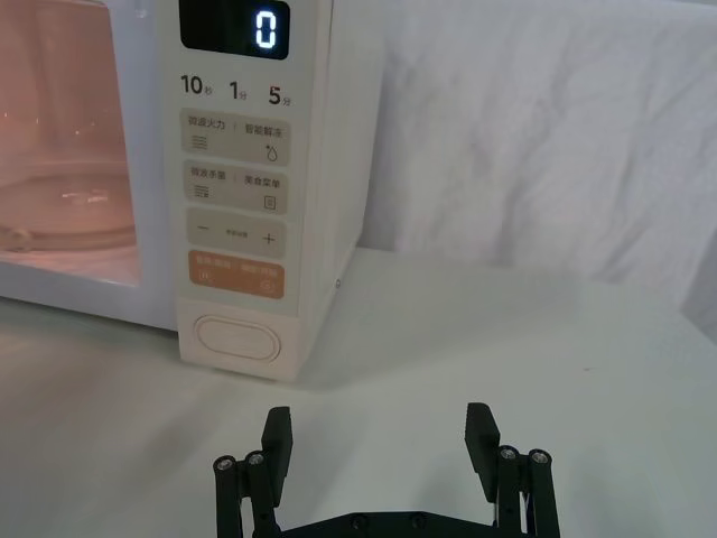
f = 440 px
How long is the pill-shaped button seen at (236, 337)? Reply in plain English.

That's around 5.6 centimeters.

